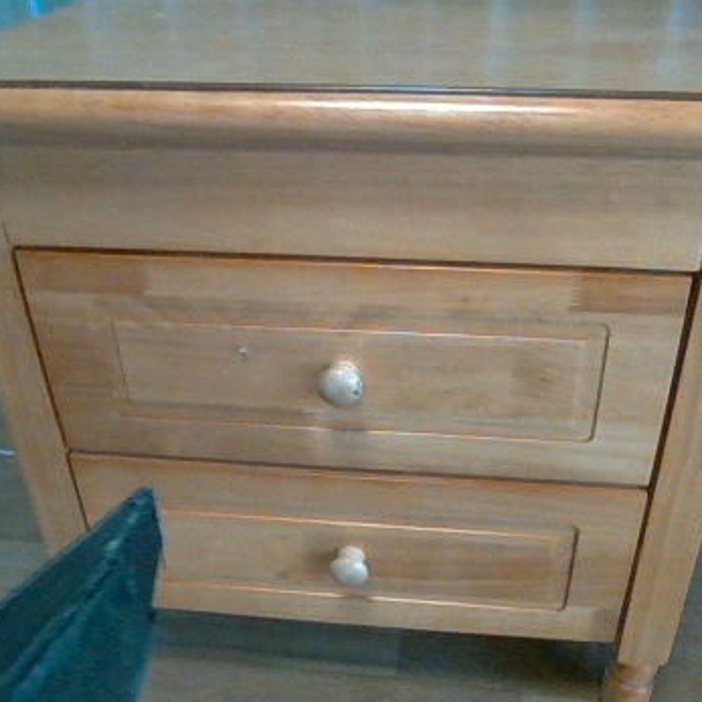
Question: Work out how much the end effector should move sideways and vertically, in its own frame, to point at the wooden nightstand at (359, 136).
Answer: 0.019 m to the left, then 0.044 m down

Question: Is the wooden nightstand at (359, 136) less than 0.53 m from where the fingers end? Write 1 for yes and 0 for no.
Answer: 1

